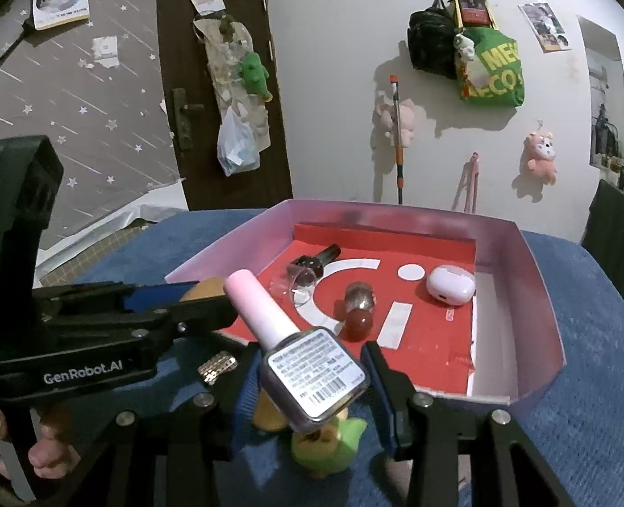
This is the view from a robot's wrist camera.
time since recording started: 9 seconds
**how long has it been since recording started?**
it's been 9 seconds since recording started.

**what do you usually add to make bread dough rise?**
yeast

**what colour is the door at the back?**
dark brown

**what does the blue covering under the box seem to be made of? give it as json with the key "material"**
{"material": "fabric"}

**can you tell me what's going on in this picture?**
a black gripper is holding a small bottle with a long pink cap in front of an open box on a blue cloth, with bags and plush toys hanging in the background.

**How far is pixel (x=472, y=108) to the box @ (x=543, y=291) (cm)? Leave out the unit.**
129

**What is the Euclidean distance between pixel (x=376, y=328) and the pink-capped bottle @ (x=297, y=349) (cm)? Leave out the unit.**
16

